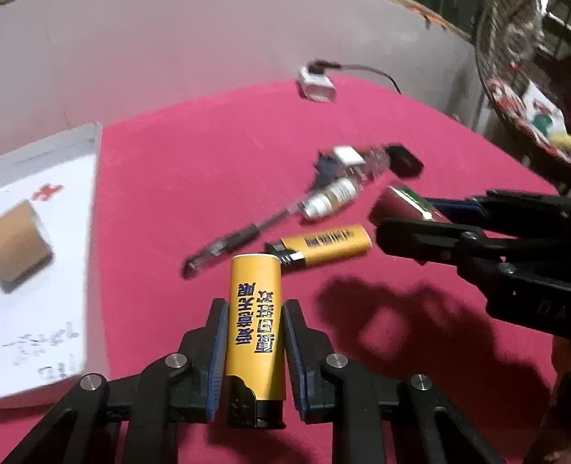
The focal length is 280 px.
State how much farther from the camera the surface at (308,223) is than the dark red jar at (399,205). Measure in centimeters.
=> 9.9
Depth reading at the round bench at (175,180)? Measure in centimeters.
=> 25.6
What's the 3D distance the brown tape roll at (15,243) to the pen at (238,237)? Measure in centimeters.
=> 17.3
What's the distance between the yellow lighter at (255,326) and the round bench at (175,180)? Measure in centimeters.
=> 19.6
